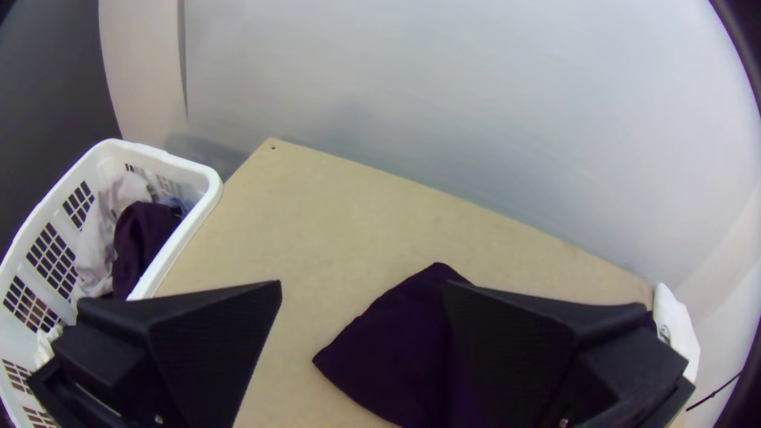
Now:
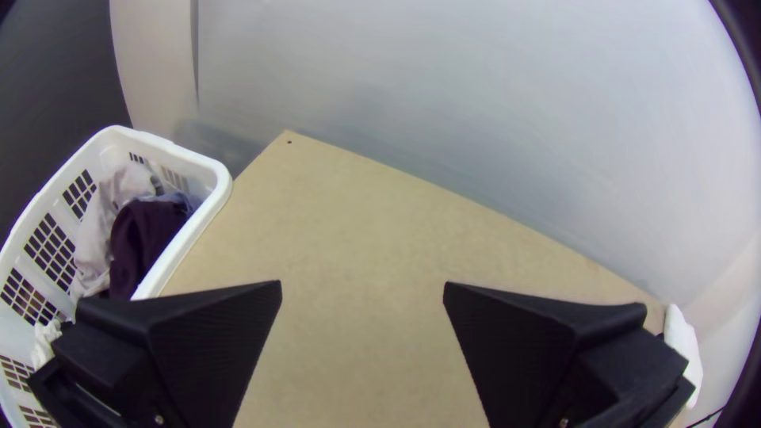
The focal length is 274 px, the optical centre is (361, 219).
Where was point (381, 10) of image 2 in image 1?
[357, 21]
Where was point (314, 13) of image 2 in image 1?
[294, 26]
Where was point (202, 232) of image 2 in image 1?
[196, 232]
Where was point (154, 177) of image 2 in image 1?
[150, 186]
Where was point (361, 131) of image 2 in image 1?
[343, 136]
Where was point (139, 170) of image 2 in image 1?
[135, 179]
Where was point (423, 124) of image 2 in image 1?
[401, 126]
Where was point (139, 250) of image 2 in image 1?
[139, 249]
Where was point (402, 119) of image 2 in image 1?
[380, 122]
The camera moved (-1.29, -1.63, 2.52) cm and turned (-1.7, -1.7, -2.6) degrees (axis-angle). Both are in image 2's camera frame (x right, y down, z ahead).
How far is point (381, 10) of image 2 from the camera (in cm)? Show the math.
Match in image 1: (357, 21)
Lens distortion: too large to triangulate
Estimated depth ≈ 34.4 cm
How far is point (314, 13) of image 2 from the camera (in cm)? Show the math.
Match in image 1: (294, 26)
Lens distortion: too large to triangulate
Estimated depth ≈ 37.5 cm
